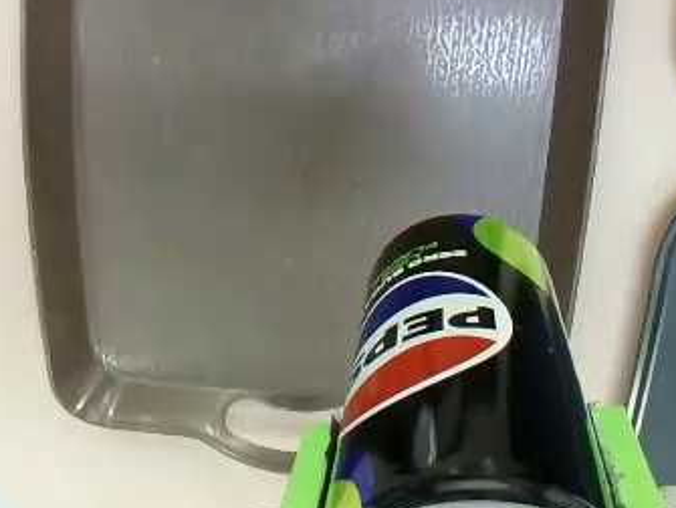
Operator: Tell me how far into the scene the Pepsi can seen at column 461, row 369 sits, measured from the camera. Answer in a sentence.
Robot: That's 12.1 centimeters.
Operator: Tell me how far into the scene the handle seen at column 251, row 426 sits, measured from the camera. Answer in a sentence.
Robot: That's 41.7 centimeters.
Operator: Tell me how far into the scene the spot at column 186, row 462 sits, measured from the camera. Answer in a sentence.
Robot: That's 44.3 centimeters.
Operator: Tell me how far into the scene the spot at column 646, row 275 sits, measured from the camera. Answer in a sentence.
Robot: That's 38.3 centimeters.
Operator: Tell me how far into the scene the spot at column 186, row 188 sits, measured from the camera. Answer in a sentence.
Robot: That's 37.8 centimeters.
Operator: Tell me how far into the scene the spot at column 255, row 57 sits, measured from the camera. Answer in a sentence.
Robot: That's 35.2 centimeters.
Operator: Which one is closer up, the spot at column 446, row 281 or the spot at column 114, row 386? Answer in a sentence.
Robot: The nearer one is the spot at column 446, row 281.
